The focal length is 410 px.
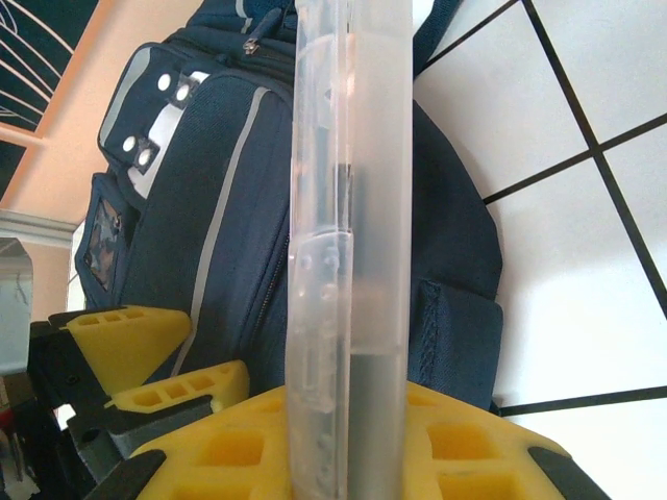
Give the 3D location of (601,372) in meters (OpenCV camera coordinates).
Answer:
(0.108, 0.047, 0.164)

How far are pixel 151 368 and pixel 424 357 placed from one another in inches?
6.29

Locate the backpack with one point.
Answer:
(229, 208)

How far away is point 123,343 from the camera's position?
0.721 ft

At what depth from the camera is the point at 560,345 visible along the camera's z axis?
6.92 inches

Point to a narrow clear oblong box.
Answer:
[344,208]

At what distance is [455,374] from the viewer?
167mm

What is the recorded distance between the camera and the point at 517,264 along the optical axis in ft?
0.638

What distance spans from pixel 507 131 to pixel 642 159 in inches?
2.42

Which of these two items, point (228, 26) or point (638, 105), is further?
point (228, 26)

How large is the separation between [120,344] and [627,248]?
0.244 m

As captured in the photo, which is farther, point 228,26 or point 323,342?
point 228,26

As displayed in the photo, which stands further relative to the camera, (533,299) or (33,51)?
(33,51)

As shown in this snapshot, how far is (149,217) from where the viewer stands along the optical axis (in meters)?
0.299

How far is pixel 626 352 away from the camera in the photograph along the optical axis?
15.9 cm

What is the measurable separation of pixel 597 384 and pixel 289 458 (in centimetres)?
15.5

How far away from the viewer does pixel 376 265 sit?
2.22 inches

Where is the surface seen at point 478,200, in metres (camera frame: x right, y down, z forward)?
(0.071, -0.026, 0.201)

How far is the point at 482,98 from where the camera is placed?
22.2 cm
